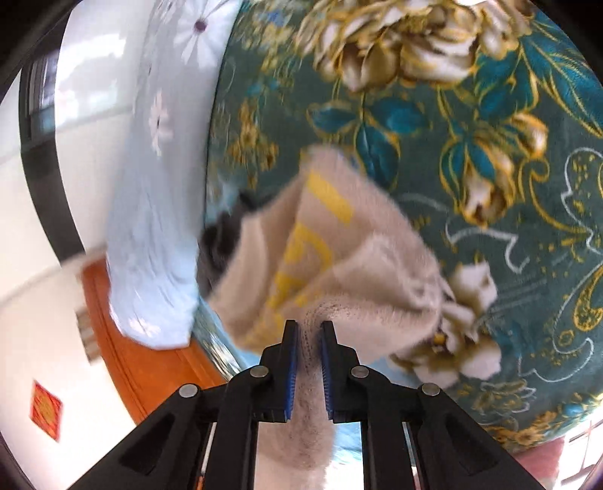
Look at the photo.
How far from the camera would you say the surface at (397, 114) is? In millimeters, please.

I'd estimate 136 mm.

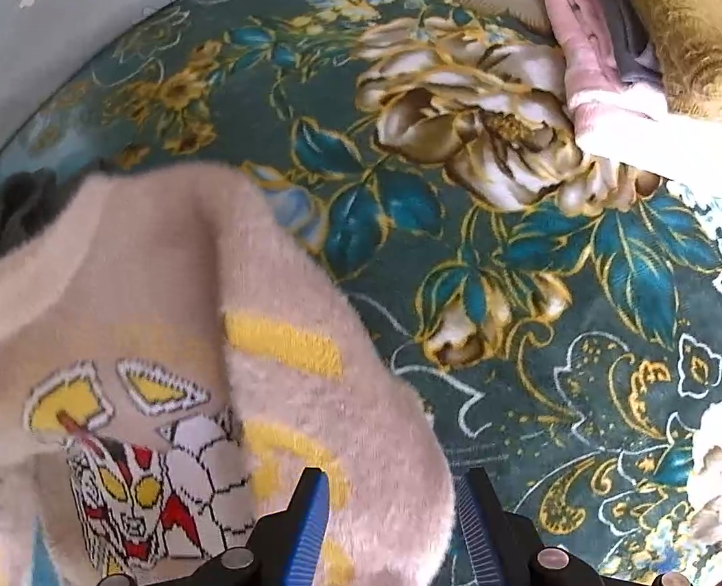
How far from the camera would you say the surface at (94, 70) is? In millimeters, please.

I'd estimate 303 mm.

